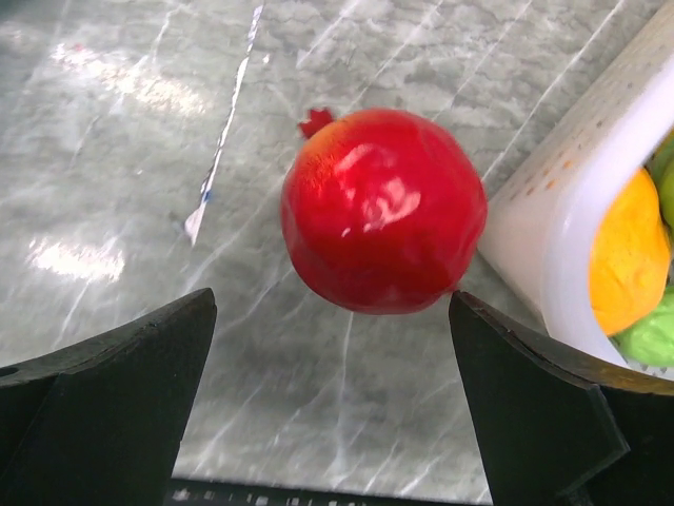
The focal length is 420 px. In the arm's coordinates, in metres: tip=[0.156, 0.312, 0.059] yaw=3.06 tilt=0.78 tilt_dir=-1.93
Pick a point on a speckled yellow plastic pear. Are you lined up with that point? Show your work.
Speckled yellow plastic pear: at (630, 258)
Spot straight below the gripper: (308, 276)
Error right in the image ~ 0.118 m
Error up in the image ~ 0.013 m
Image right, in the arm's axes = (cos(yaw), sin(yaw)) = (cos(3.06), sin(3.06)) = (-0.997, 0.082)
Image up, in the arm's axes = (-sin(yaw), cos(yaw)) = (-0.082, -0.997)
Move = error right * image right + error up * image up = 0.118 * (-0.997, 0.082) + 0.013 * (-0.082, -0.997) = (-0.119, -0.003) m
Goal = tip + move = (0.156, 0.312) + (-0.119, -0.003) = (0.037, 0.309) m
Length of the move = sqrt((-0.119)**2 + (-0.003)**2) = 0.119 m
Lined up (within 0.02 m)? 0.119 >= 0.02, so no
